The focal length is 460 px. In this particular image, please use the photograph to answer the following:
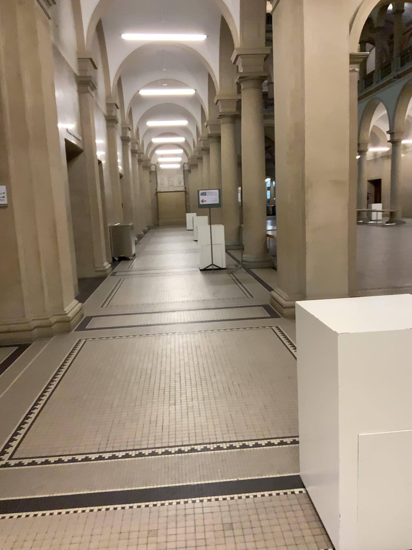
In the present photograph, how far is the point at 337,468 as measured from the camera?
6.13 ft

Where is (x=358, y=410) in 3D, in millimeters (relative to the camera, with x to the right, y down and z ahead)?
(600, 542, 1816)

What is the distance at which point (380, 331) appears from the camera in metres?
1.79

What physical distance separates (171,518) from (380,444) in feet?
3.51

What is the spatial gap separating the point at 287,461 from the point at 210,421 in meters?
0.69

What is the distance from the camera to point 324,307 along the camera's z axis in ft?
7.14

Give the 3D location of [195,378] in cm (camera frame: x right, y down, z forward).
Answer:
(-10, 91, 398)

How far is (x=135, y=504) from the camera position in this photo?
2.34 m

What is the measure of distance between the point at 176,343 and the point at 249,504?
2.74 m

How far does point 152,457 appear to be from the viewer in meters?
2.77

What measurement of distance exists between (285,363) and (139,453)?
1888 millimetres

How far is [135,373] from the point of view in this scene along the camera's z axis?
4.14 meters

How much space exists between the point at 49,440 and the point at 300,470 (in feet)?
5.46

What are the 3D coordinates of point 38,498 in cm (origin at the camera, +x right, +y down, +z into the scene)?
(-89, 119, 243)

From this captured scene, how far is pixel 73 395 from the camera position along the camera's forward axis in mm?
3736

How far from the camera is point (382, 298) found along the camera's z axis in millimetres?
2293

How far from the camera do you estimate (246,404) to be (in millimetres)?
3447
